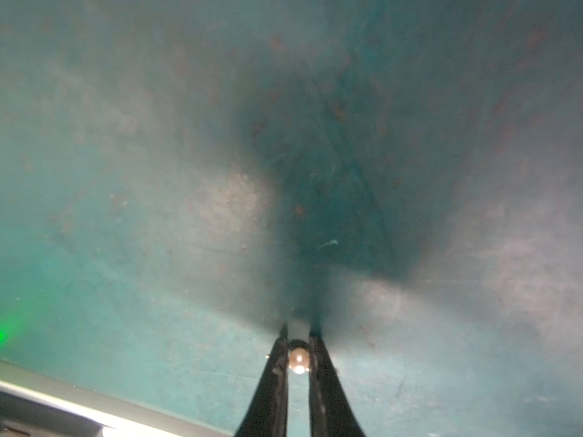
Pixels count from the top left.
| side shift to align with the earring @ (297, 359) | 2 mm to the right. |
